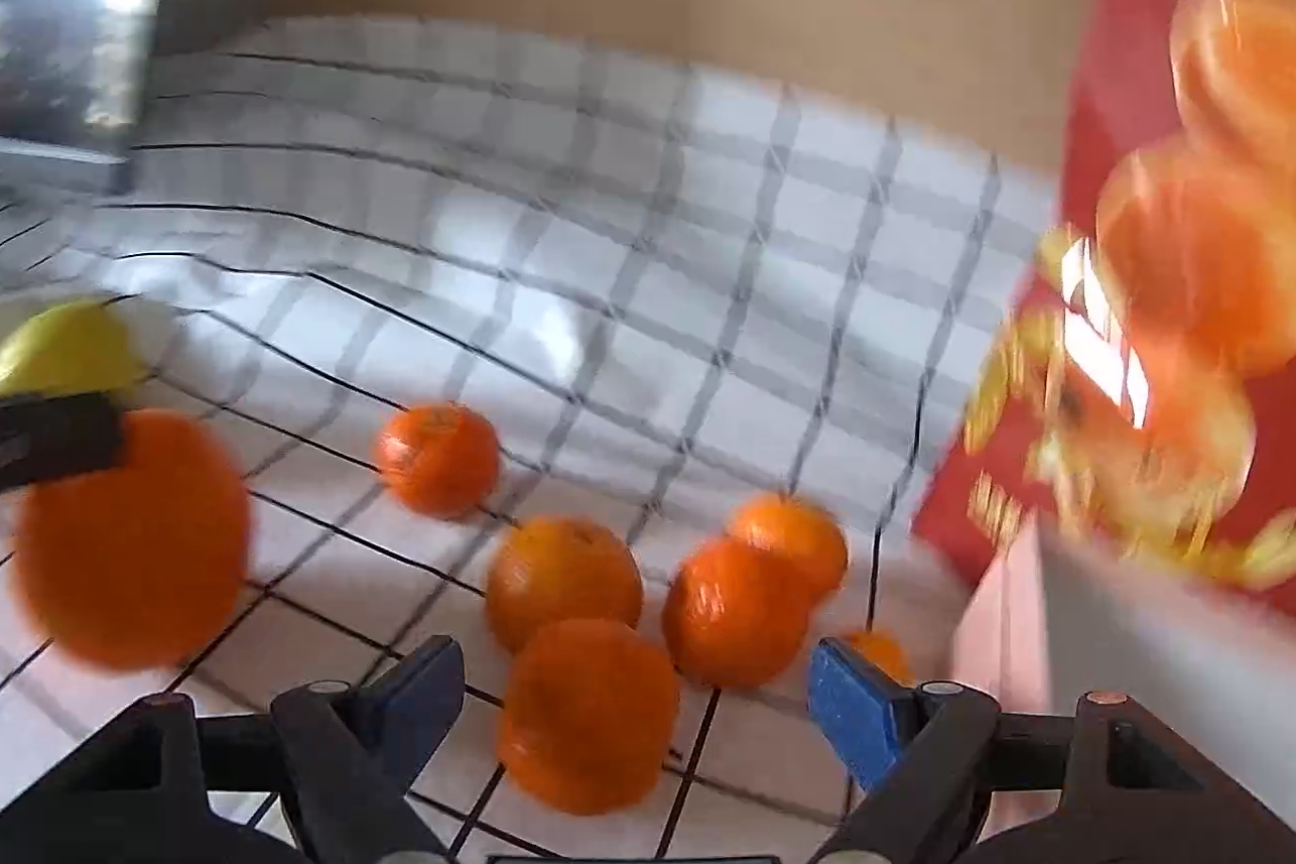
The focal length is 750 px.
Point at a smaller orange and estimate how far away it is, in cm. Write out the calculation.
Pixel: (560, 568)
Endpoints: (485, 593), (634, 561)
Size in the image = √((634 − 485)² + (593 − 561)²) = 152 px
Actual size ≈ 4.3 cm
Distance = focal length × actual size / size in the image = 750 × 4.3 / 152 = 21.2 cm
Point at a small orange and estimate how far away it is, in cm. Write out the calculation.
Pixel: (436, 454)
Endpoints: (375, 461), (499, 461)
Size in the image = 499 − 375 = 124 px
Actual size ≈ 4.4 cm
Distance = focal length × actual size / size in the image = 750 × 4.4 / 124 = 26.6 cm
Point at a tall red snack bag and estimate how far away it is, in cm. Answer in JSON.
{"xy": [1204, 381], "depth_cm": 19.7}
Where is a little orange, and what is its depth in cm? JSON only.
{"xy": [129, 559], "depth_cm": 16.2}
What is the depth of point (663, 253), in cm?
31.5
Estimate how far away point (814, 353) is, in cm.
31.2
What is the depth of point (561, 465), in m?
0.30
